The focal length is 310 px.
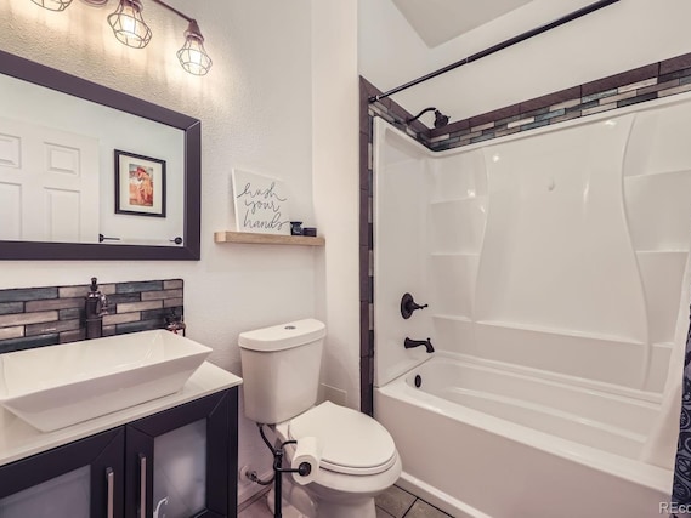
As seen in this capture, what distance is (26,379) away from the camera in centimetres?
83

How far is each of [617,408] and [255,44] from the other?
9.18 feet

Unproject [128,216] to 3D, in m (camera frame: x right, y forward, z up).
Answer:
(-0.84, 1.19, 0.16)

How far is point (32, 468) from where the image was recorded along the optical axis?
660mm

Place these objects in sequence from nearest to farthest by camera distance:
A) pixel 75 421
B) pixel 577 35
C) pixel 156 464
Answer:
pixel 75 421 < pixel 156 464 < pixel 577 35

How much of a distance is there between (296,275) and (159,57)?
3.92 ft

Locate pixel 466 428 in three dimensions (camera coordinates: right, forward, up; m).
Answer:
(0.56, 1.42, -0.79)

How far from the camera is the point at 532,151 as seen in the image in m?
2.01

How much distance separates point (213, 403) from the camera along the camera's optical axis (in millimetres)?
969

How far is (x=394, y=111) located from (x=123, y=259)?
170cm

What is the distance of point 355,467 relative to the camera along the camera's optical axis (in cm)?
114

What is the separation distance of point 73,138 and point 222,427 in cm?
110

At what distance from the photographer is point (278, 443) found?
1393 millimetres

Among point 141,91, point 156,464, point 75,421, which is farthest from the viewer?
point 141,91

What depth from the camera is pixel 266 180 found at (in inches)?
65.5

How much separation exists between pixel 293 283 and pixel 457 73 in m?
2.03

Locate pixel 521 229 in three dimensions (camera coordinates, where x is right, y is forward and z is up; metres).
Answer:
(1.19, 2.06, 0.20)

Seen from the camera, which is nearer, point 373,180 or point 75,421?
point 75,421

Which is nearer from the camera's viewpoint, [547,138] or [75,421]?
[75,421]

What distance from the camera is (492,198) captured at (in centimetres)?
214

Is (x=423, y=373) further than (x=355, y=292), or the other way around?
(x=423, y=373)

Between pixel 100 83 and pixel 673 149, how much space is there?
8.70 feet

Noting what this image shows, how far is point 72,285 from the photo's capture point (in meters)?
1.05
